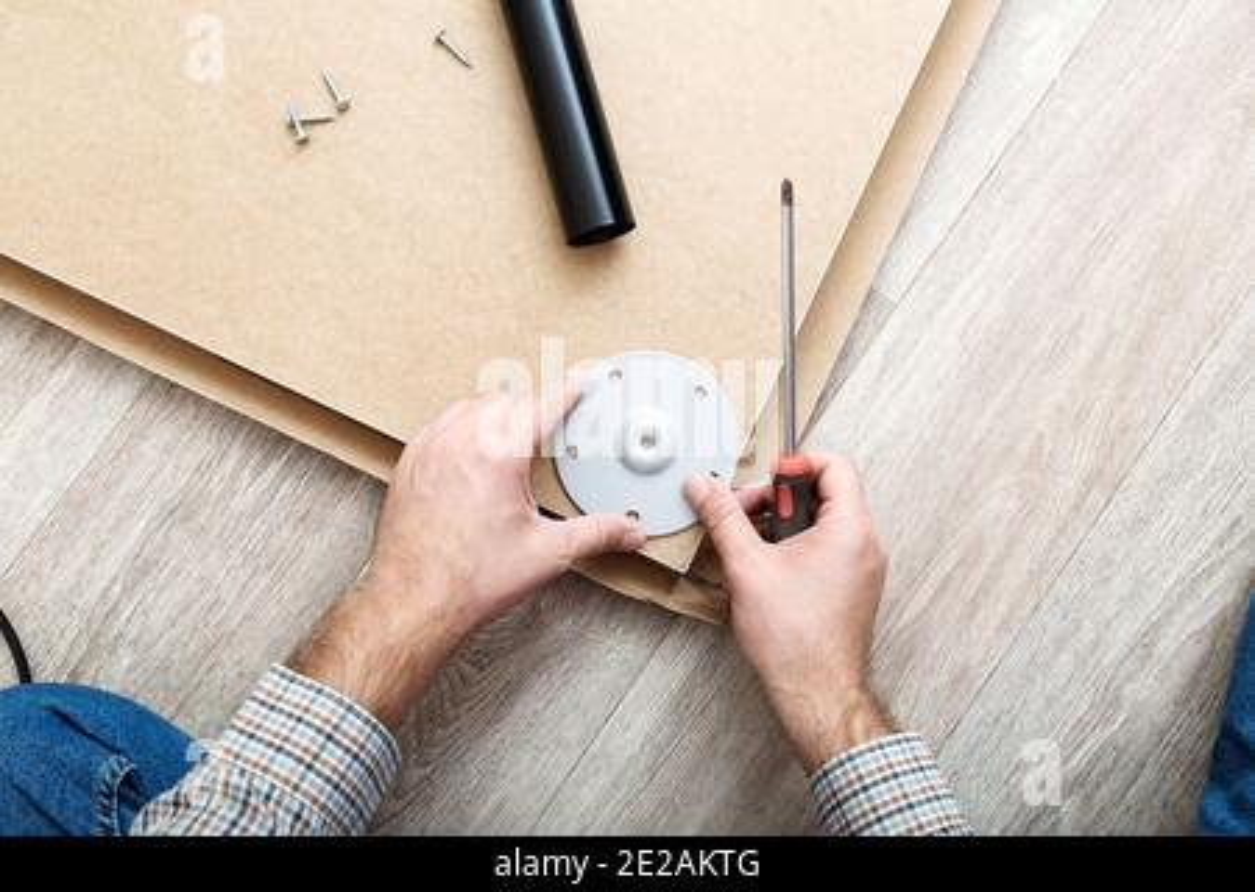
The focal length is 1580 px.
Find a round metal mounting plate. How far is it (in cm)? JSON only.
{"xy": [645, 439], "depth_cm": 88.6}
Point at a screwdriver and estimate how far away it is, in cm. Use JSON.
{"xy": [790, 458], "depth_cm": 87.0}
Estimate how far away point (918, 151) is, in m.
0.920
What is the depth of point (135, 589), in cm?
93.9
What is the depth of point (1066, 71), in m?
0.931
